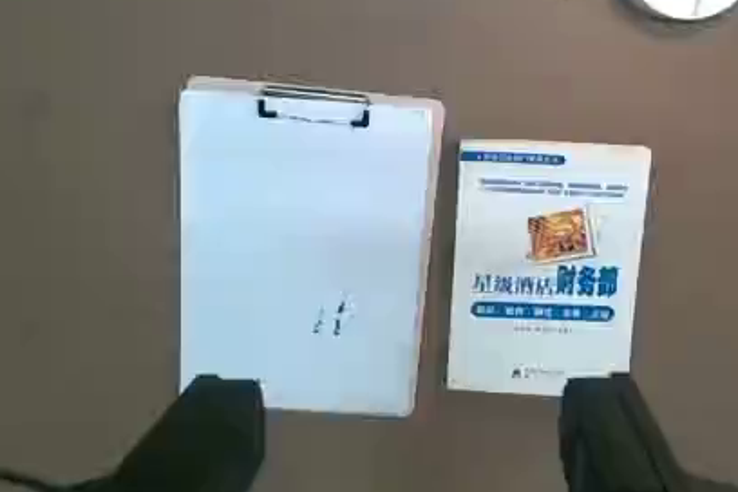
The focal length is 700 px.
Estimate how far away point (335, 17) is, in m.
0.596
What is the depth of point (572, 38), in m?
0.609
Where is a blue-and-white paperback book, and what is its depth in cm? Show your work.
Location: (550, 216)
Edges: (455, 263), (638, 273)
Size in pixels = √((638 - 455)² + (273 - 263)²) = 183 px
Real size ≈ 16.8 cm
Depth = focal length · real size / size in pixels = 700 · 16.8 / 183 = 64.3 cm
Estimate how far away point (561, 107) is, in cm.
62.2
